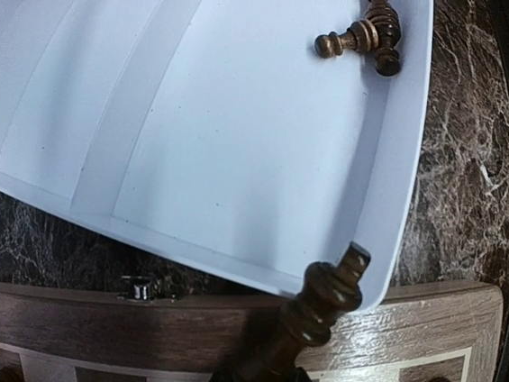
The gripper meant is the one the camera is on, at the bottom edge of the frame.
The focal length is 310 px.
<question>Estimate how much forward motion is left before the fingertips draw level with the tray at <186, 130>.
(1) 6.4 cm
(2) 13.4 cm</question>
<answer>1</answer>
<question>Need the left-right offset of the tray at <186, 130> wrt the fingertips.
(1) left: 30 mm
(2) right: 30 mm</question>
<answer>1</answer>
